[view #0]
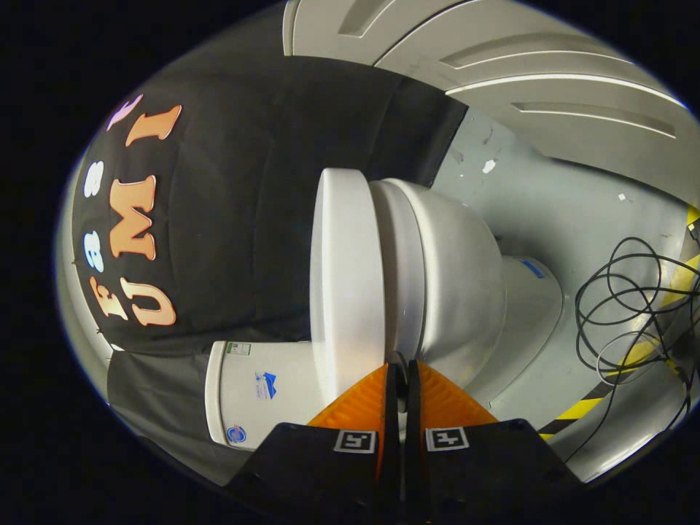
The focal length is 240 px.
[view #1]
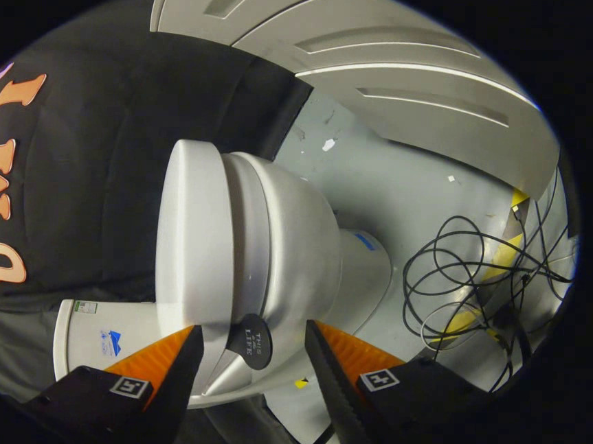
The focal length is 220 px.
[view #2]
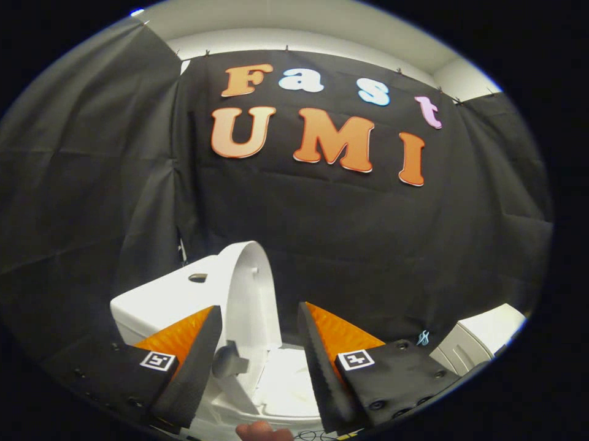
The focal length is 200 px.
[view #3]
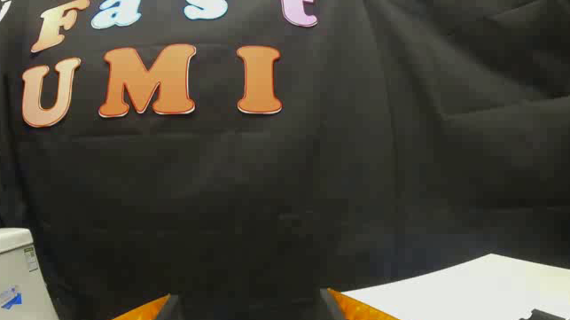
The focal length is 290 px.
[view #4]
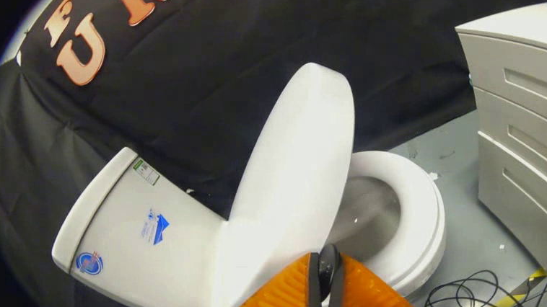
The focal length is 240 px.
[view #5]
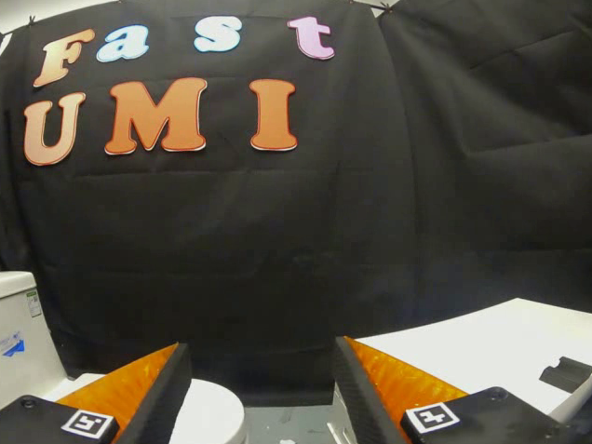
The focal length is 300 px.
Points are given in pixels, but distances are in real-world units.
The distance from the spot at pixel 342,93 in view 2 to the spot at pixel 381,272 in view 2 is one hundred eighteen centimetres.
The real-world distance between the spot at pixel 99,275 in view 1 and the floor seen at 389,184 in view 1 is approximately one hundred thirty-nine centimetres.
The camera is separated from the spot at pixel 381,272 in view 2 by one hundred one centimetres.
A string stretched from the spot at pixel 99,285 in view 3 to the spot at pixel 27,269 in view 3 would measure sixty-four centimetres.
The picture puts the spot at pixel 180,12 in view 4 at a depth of seventy centimetres.
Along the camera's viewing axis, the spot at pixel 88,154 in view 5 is ninety-eight centimetres out.
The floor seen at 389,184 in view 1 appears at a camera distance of fifty-four centimetres.
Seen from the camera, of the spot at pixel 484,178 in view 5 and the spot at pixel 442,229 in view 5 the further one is the spot at pixel 442,229 in view 5.
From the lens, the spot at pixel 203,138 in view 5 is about one hundred seven centimetres away.
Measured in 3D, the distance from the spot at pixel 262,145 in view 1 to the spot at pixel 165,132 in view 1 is forty-six centimetres.
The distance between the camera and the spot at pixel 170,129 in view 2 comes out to eighty-nine centimetres.
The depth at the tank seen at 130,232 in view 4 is thirty-seven centimetres.
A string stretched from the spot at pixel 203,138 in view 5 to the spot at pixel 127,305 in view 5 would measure eighty-two centimetres.
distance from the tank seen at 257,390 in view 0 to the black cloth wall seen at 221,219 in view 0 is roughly seventy-five centimetres
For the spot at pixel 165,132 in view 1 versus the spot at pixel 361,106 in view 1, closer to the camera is the spot at pixel 361,106 in view 1.
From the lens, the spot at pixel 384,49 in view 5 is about one hundred nineteen centimetres away.
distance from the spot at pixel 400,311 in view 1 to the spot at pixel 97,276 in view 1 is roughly one hundred thirty-seven centimetres
